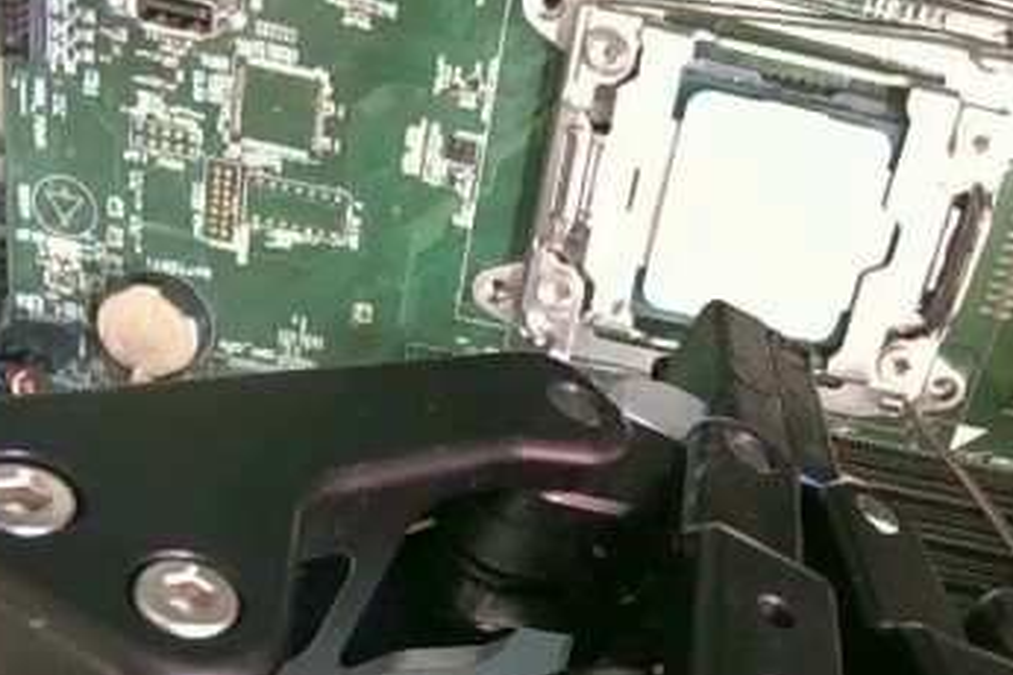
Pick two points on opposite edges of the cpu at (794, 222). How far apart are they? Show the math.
True size ≈ 4.4 cm
Opposite edges: (665, 195), (889, 243)
Apparent size = √((889 − 665)² + (243 − 195)²) = 229 px
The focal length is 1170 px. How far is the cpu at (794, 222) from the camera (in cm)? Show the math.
Distance from the camera = focal length × true size ÷ apparent size = 1170 × 4.4 ÷ 229 = 22.5 cm
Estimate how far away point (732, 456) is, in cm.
12.1
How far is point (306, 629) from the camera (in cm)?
9.3
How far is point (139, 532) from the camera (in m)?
0.072
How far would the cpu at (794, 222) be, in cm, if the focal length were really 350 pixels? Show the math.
Distance from the camera = focal length × true size ÷ apparent size = 350 × 4.4 ÷ 229 = 6.7 cm
